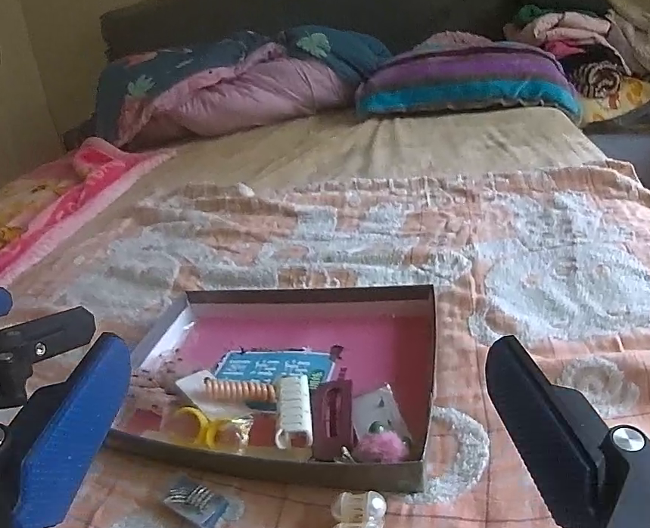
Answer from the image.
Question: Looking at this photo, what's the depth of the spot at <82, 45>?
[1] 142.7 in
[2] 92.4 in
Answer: [2] 92.4 in

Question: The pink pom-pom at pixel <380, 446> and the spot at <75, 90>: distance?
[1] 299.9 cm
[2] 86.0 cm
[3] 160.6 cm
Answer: [1] 299.9 cm

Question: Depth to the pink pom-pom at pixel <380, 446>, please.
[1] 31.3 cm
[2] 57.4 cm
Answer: [1] 31.3 cm

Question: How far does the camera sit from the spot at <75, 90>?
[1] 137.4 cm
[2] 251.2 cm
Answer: [2] 251.2 cm

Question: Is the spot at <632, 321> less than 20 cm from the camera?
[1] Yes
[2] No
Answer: [2] No

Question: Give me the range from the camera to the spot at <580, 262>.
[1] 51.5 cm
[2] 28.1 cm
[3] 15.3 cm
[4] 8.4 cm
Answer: [1] 51.5 cm

